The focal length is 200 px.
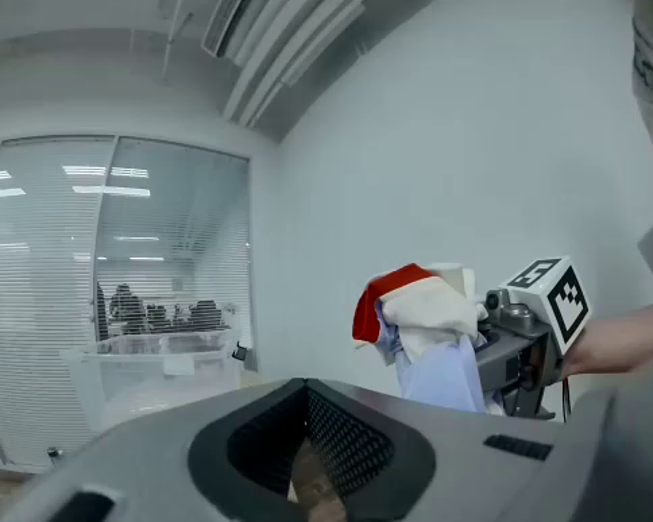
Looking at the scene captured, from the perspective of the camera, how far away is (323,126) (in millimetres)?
1443

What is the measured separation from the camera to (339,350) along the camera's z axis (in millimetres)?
1134

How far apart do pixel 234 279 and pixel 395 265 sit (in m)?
1.085

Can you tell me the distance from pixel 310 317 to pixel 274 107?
200.6 centimetres

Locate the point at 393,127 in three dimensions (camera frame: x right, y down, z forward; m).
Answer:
(0.389, -0.761, 1.053)

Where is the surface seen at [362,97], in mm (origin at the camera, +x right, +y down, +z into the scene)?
(266, -1127, 1224)

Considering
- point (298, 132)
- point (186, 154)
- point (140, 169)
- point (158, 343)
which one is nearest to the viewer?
point (158, 343)

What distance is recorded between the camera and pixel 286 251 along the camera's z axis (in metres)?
1.558

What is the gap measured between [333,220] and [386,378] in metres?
0.951

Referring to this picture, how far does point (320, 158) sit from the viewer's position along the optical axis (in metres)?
1.419

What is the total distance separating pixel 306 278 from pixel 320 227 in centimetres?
35.8

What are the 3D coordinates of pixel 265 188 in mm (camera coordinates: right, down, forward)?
(-513, -631, 1654)

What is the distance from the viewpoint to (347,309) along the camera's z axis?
1.132 meters

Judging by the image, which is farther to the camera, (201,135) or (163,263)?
(201,135)

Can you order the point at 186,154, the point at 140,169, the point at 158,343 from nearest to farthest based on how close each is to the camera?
the point at 158,343
the point at 140,169
the point at 186,154

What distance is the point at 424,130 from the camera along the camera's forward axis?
0.925 m

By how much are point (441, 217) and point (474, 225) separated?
0.495ft

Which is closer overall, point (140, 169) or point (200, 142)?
point (140, 169)

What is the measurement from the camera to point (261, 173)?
1.653 meters

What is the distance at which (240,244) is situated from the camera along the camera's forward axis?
4.751 feet

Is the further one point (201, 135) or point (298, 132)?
point (298, 132)

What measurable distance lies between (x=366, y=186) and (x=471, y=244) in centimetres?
64.0

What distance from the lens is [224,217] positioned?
55.16 inches
